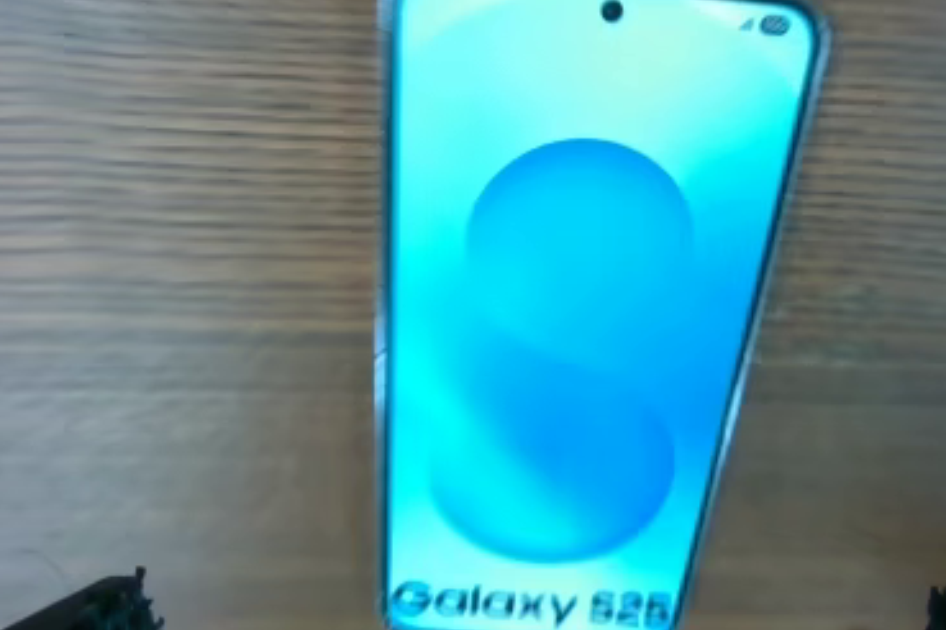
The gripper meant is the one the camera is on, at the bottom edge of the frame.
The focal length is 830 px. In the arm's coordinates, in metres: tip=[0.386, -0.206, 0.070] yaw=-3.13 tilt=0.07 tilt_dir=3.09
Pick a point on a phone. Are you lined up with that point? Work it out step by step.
Phone: at (570, 311)
Where the gripper would land: (527, 344)
Offset right in the image ≈ 0.008 m
Offset up in the image ≈ 0.007 m
Image right, in the arm's axes = (cos(yaw), sin(yaw)) = (cos(-3.13), sin(-3.13)) = (-1.000, -0.012)
Image up, in the arm's axes = (-sin(yaw), cos(yaw)) = (0.012, -1.000)
Move = offset right × image right + offset up × image up = 0.008 × (-1.000, -0.012) + 0.007 × (0.012, -1.000) = (-0.008, -0.007) m
Goal = tip + move = (0.386, -0.206) + (-0.008, -0.007) = (0.378, -0.213) m
Length of the move = √((-0.008)² + (-0.007)²) = 0.011 m
Lined up (within 0.02 m)? 0.011 < 0.02, so yes
